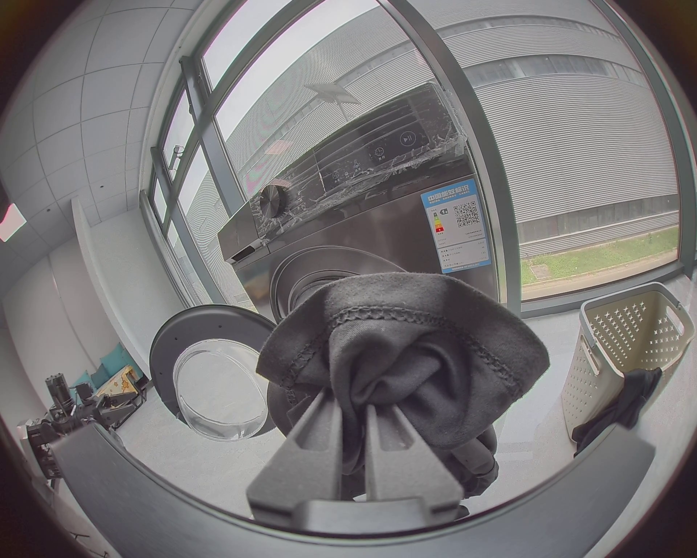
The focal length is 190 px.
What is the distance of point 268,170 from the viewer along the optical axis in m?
1.076

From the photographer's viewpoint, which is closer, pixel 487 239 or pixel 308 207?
pixel 487 239

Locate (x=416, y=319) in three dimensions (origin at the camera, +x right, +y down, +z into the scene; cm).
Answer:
(2.4, 1.5, 6.4)

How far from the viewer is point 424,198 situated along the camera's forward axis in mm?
210

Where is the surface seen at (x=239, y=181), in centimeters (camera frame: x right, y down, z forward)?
(-84.5, -75.3, 123.9)

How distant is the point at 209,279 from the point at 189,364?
2354 millimetres

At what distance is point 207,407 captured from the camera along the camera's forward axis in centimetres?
39.9

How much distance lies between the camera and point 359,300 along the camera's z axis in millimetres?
67

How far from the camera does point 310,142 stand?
0.866 m

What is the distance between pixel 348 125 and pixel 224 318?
0.477 metres

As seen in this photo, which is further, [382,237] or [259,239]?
[259,239]

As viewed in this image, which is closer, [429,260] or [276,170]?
[429,260]

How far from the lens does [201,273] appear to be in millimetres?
2137

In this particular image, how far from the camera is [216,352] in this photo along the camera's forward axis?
0.401m

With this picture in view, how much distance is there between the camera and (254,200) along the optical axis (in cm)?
34.0

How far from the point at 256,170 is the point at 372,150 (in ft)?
4.183

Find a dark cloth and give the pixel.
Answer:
(623,401)

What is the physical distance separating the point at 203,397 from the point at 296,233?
0.527 meters
